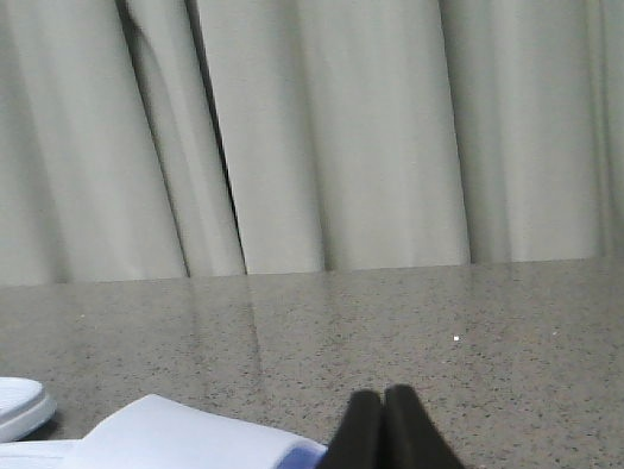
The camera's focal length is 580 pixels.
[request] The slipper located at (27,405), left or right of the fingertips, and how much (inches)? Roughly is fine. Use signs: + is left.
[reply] 8
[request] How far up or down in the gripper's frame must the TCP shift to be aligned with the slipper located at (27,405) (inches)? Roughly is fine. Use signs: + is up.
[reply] -5
